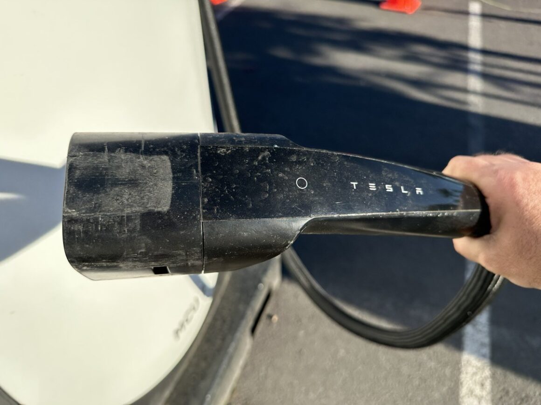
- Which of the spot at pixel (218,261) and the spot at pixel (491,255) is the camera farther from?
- The spot at pixel (491,255).
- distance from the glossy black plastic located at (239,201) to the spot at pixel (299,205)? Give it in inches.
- 1.4 in.
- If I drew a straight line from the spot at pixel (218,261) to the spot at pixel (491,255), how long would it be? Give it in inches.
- 8.0 in.
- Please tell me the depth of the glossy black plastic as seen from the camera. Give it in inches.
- 14.0 in.
